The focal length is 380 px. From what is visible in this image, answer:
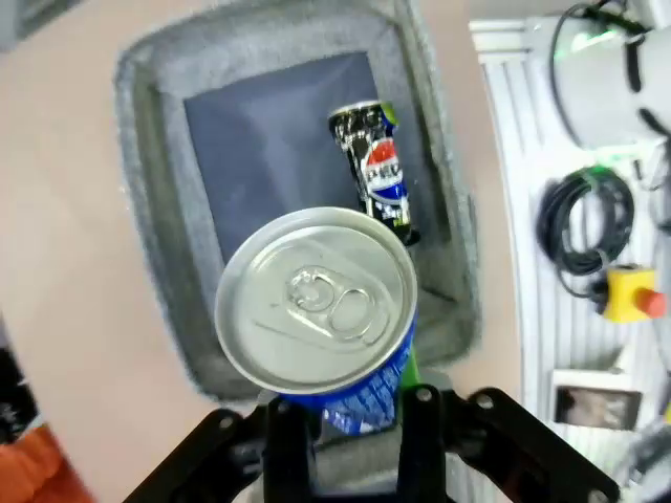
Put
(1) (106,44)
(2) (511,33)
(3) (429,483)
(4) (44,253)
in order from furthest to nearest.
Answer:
(2) (511,33)
(4) (44,253)
(1) (106,44)
(3) (429,483)

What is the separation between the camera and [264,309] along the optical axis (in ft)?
0.324

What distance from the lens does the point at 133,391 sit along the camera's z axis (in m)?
0.360

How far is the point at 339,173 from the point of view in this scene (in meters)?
0.306

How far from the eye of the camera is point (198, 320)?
11.68 inches

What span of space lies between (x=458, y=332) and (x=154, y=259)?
0.754 feet

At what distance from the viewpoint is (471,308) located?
25.9 centimetres

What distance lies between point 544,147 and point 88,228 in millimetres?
542

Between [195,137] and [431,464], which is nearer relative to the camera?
[431,464]

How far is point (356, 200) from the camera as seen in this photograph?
0.310 meters

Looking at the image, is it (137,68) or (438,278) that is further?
(438,278)

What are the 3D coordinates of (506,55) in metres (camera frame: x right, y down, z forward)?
(0.220, -0.262, 0.409)

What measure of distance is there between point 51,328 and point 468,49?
52.1 cm

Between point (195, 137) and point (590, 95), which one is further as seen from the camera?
point (590, 95)

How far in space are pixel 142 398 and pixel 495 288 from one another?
38.4 cm

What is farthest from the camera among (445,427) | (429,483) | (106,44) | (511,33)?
(511,33)

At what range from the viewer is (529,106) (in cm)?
42.2

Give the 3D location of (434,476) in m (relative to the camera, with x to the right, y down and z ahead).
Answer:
(0.022, 0.050, 0.075)

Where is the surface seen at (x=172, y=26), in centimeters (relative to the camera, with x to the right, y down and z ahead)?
(-11.9, -16.8, 22.2)

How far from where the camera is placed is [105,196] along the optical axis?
1.041ft

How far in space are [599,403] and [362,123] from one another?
0.521 metres

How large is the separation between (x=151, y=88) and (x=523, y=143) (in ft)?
1.398

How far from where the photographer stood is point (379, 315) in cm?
9.5
